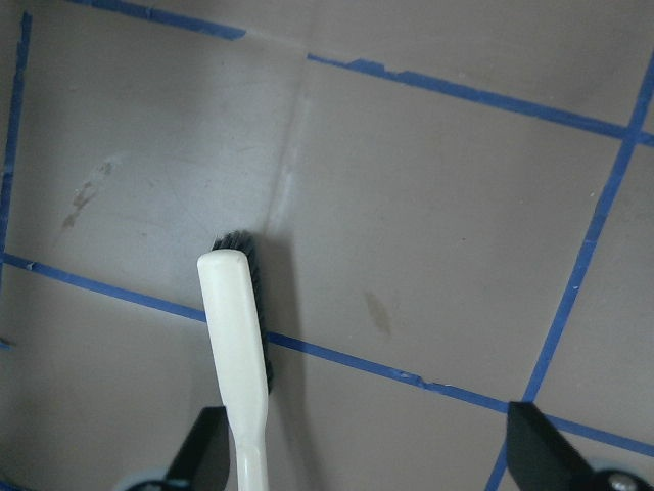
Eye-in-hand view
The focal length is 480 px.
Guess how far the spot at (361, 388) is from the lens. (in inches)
16 in, roughly.
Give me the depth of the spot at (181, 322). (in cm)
It's roughly 41 cm from the lens.
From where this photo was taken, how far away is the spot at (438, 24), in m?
Roughly 0.33 m.
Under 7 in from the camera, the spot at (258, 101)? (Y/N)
N
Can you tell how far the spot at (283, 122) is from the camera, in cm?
I'd estimate 36 cm.
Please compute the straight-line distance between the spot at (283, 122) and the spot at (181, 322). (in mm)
Somewhere around 194 mm.
